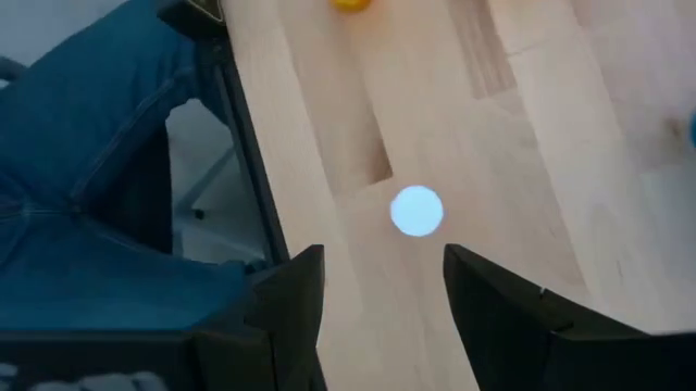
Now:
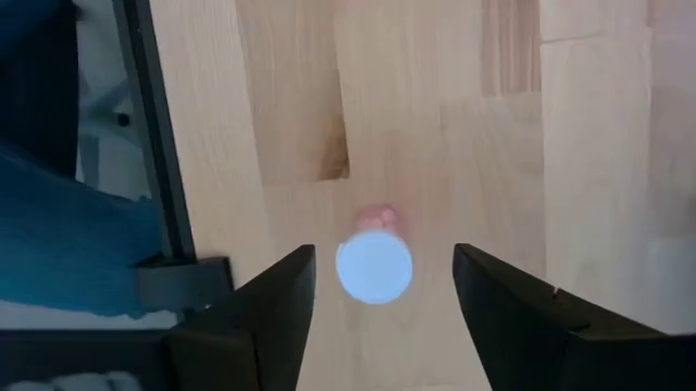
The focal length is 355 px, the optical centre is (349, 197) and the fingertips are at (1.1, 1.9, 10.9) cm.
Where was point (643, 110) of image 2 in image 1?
[598, 83]
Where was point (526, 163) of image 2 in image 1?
[522, 139]
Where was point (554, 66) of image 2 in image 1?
[522, 69]
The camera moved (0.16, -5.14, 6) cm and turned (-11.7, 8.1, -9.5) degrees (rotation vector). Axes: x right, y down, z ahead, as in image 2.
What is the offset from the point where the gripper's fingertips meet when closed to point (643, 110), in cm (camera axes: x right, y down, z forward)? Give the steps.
In image 1: (598, 83)
Lens distortion: small
Corrected for the turn = (598, 83) rotated by (11.7, -8.1, 9.5) degrees = (565, 51)
Shift in x = 565 - 643 = -78 px
Pixels from centre = 565 - 349 = 216 px
Depth = (focal length * move right - pixels from centre * move ahead) / shift = (355 * 0.16 - 216 * 6) / (-78) = (56.8 - 1296) / (-78) = -1239.2 / (-78) = 15.9 cm
Right of the camera: about 13.3 cm
Down from the camera: about -4.0 cm
From the fingertips = (right, down, depth) - fingertips = (13.3, -4.0, 15.9) - (1.1, 1.9, 10.9) = (12.2, -5.9, 5.0) cm
Between the fingers? no
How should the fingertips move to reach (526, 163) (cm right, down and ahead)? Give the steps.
In image 1: (522, 139)
Lens distortion: small
Corrected for the turn = (522, 139) rotated by (11.7, -8.1, 9.5) degrees = (483, 93)
Shift in y = 93 - 163 = -70 px
Pixels from centre = 93 - 197 = -104 px
Depth = (focal length * move down - pixels from centre * move ahead) / shift = (355 * (-5.14) - (-104) * 6) / (-70) = (-1824.7 - (-624)) / (-70) = -1200.7 / (-70) = 17.2 cm
Right of the camera = (x - centre x) * depth / focal length = (526 - 349) * 17.2 / 355 = 8.6 cm
Down from the camera = (y - centre y) * depth / focal length = (163 - 197) * 17.2 / 355 = -1.6 cm
From the fingertips = (right, down, depth) - fingertips = (8.6, -1.6, 17.2) - (1.1, 1.9, 10.9) = (7.5, -3.5, 6.3) cm
Between the fingers? no
